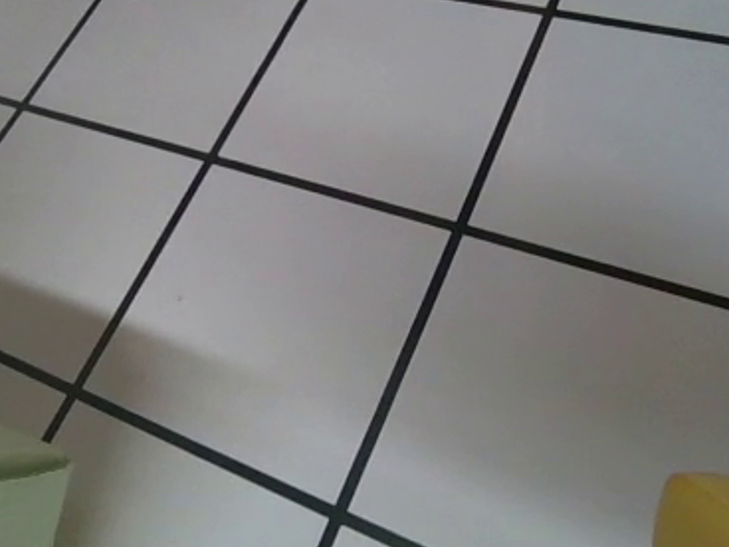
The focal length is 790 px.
Measured from the camera, the closer of point 145,199 and point 373,520 is point 373,520.
The camera sees point 266,58 at a depth of 0.315 meters.
Seen from the camera, point 605,224 lies at a depth of 0.259 meters.
